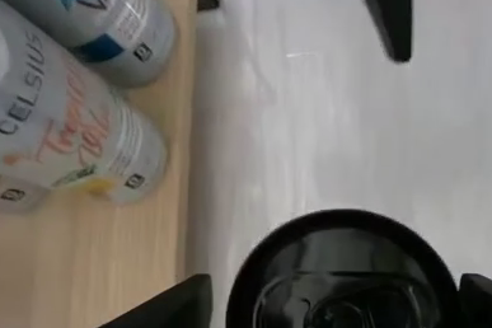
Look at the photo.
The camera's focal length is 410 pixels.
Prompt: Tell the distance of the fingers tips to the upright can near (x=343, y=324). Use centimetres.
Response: 1.9 cm

